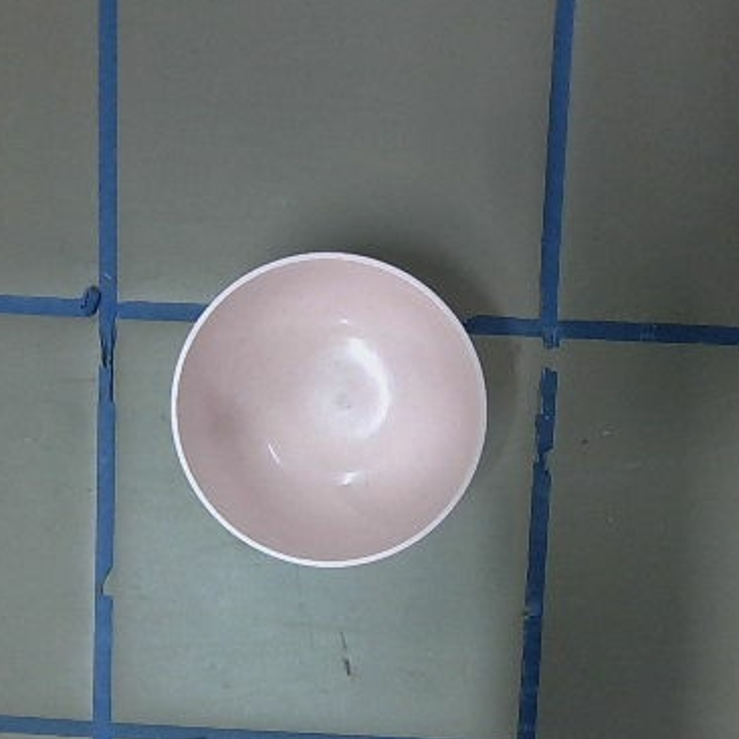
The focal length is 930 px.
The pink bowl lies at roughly 50 cm from the camera.
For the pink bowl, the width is 15 cm.
